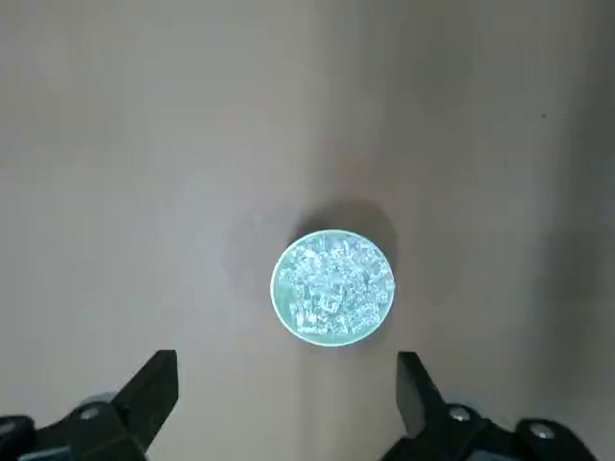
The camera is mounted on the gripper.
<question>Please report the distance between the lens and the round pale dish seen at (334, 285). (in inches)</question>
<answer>About 16.6 in from the camera.</answer>
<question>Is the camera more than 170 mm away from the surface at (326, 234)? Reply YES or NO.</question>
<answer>YES.</answer>
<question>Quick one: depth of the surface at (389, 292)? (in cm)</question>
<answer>I'd estimate 41.5 cm.</answer>
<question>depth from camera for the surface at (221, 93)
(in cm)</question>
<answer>Estimated at 41.6 cm.</answer>
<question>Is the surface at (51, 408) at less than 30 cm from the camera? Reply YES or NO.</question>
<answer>NO.</answer>
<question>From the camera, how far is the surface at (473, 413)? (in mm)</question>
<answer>95 mm from the camera.</answer>
